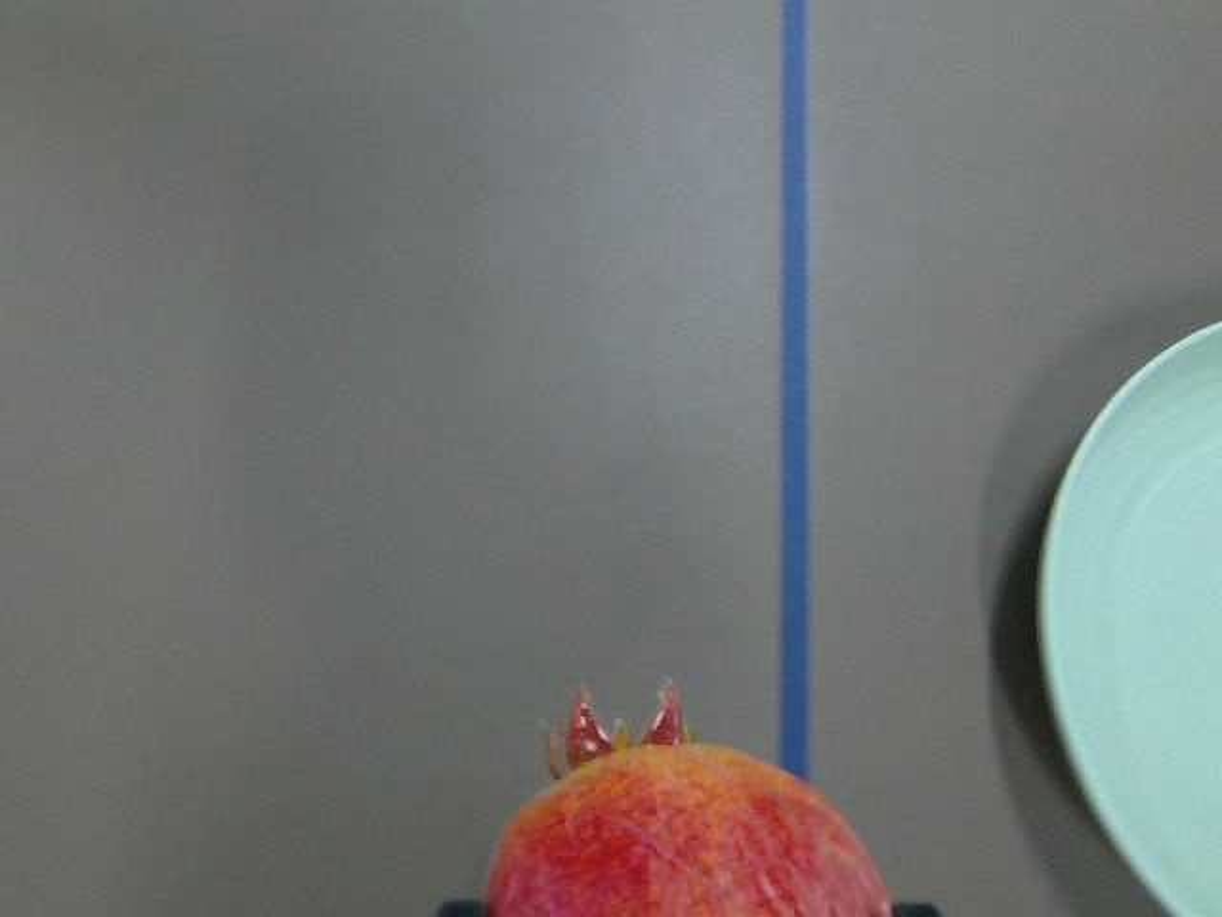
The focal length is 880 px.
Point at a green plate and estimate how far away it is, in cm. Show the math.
Location: (1131, 568)
Opposite edges: (1131, 379), (1131, 864)
Span in pixels = 864 − 379 = 485 px
Actual span ≈ 15.9 cm
Distance from the camera = focal length × actual span ÷ span in pixels = 880 × 15.9 ÷ 485 = 28.8 cm
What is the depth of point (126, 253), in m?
0.339
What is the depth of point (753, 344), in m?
0.338
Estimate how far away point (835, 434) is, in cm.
33.1
